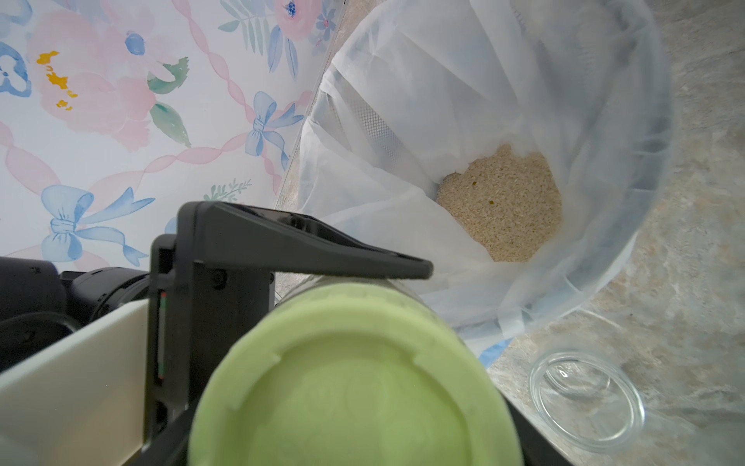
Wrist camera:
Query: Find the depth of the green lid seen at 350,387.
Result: roughly 60 millimeters
